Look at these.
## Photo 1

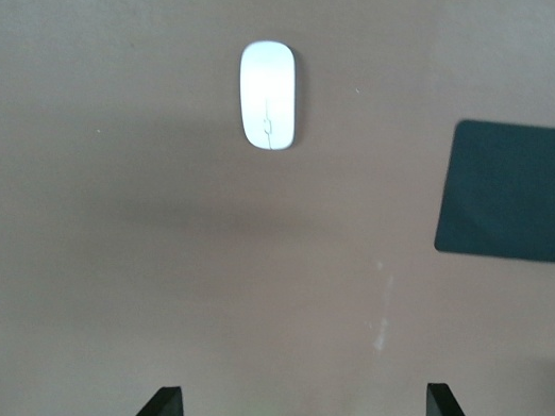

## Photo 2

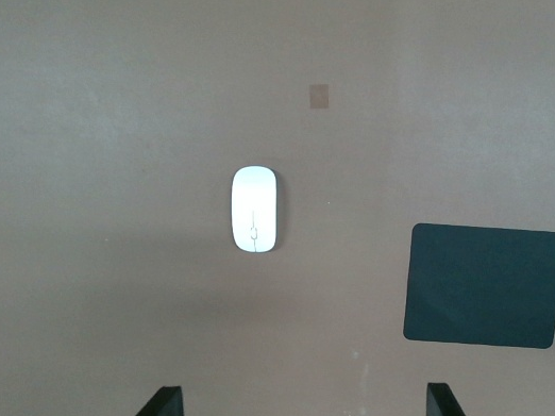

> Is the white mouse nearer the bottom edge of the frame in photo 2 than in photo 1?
yes
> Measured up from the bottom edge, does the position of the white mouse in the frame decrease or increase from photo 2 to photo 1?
increase
